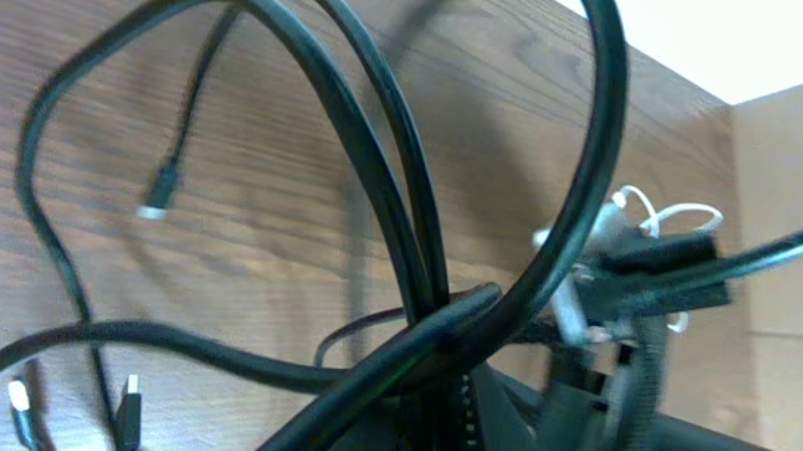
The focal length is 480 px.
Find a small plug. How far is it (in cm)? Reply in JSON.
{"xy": [163, 185], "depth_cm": 29.7}
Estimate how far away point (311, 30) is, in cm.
37.4
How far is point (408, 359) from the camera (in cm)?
7.6
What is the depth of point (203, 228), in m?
0.31
